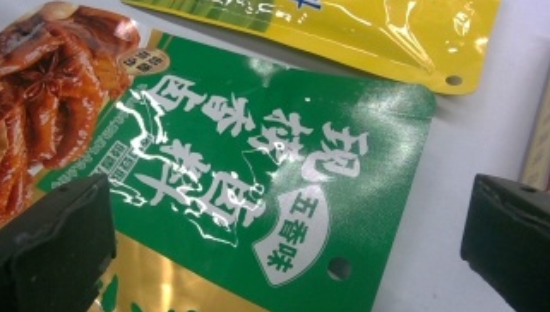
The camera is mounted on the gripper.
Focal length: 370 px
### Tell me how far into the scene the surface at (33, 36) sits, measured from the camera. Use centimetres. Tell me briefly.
The depth of the surface at (33, 36) is 19.3 cm.

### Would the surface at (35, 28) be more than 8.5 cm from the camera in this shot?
Yep

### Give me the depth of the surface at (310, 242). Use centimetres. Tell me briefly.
The surface at (310, 242) lies at roughly 13.4 cm from the camera.

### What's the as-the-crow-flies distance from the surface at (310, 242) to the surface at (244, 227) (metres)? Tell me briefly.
Between the surface at (310, 242) and the surface at (244, 227), the distance is 0.025 m.

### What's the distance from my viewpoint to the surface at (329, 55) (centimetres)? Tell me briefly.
The range from the camera to the surface at (329, 55) is 18.3 cm.

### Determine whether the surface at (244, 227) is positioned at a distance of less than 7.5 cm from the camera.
Nope

